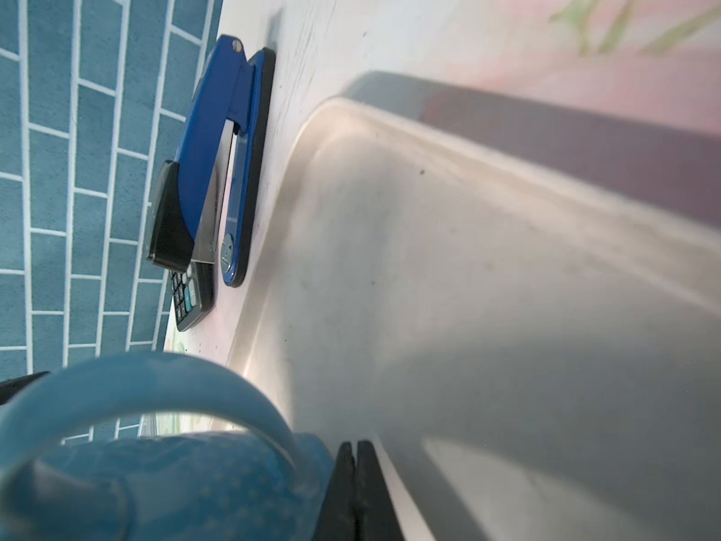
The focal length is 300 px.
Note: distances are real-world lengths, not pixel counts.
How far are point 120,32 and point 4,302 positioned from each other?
1.238ft

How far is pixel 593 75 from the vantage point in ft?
0.22

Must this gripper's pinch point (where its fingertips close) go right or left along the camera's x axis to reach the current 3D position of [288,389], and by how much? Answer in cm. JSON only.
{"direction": "left", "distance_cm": 3.3}

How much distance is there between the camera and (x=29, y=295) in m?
0.43

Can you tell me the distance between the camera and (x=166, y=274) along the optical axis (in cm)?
52.1

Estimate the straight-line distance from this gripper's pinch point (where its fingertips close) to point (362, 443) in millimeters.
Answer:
6

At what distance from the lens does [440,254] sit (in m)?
0.09

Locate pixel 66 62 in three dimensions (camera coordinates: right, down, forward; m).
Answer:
(-0.338, -0.223, 0.350)

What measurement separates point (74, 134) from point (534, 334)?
0.53 meters

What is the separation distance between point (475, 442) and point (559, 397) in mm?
24

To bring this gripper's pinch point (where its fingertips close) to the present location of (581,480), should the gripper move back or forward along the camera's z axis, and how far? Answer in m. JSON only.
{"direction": "back", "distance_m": 0.033}

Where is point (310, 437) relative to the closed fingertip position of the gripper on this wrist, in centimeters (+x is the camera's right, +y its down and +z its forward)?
(-1.8, 1.2, 3.3)

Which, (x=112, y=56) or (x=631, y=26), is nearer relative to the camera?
(x=631, y=26)

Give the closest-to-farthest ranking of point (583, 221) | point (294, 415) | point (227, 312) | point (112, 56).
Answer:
point (583, 221)
point (294, 415)
point (227, 312)
point (112, 56)

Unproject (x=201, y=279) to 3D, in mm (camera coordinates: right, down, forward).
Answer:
(-148, 9, 279)

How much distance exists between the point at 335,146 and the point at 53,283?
539mm

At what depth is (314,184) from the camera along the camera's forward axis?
147 millimetres

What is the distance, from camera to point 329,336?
12.7 cm

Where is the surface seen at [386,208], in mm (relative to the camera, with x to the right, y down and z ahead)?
(9, -20, 107)

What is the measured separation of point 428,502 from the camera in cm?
8.4

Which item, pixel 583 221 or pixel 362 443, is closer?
pixel 583 221

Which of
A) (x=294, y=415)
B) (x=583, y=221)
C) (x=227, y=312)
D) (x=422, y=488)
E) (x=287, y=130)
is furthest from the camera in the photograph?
(x=227, y=312)

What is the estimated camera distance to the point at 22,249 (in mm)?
400

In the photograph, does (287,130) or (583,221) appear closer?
(583,221)

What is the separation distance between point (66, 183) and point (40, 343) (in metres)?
0.25

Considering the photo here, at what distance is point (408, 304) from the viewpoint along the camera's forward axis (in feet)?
0.32

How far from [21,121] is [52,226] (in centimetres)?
12.4
